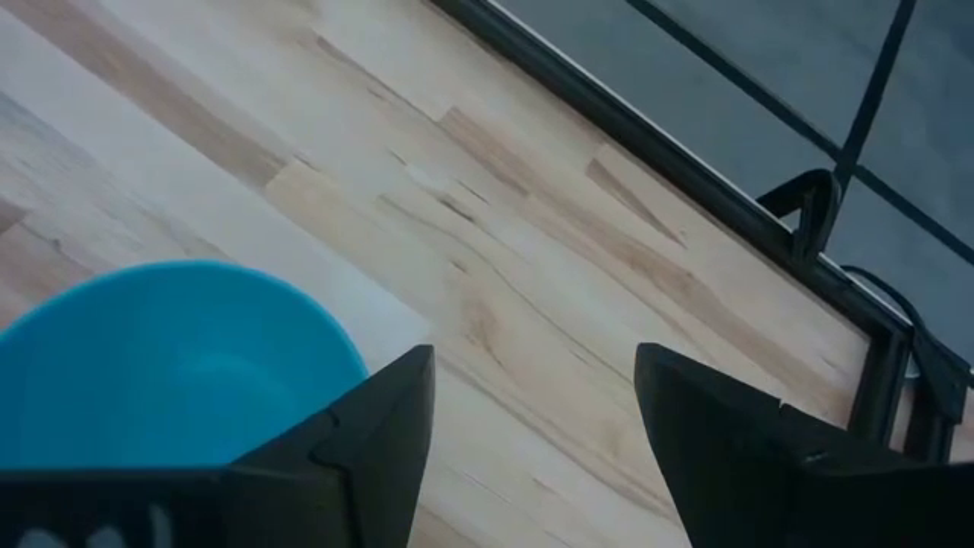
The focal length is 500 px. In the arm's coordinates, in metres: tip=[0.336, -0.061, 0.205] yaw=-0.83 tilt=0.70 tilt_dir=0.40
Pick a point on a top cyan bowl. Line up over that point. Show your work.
Top cyan bowl: pixel (184, 356)
Spot straight below the gripper: (413, 402)
Offset right in the image ≈ -0.121 m
Offset up in the image ≈ 0.019 m
Image right, in the arm's axes = (cos(yaw), sin(yaw)) = (cos(-0.83), sin(-0.83)) = (0.675, -0.738)
Image up, in the arm's axes = (-sin(yaw), cos(yaw)) = (0.738, 0.675)
Move = offset right · image right + offset up · image up = -0.121 · (0.675, -0.738) + 0.019 · (0.738, 0.675) = (-0.068, 0.102) m
Target = tip + move = (0.336, -0.061) + (-0.068, 0.102) = (0.268, 0.041) m
Distance to move = √((-0.068)² + 0.102²) = 0.123 m
Lined up to begin with (within 0.02 m)? 0.123 ≥ 0.02, so no
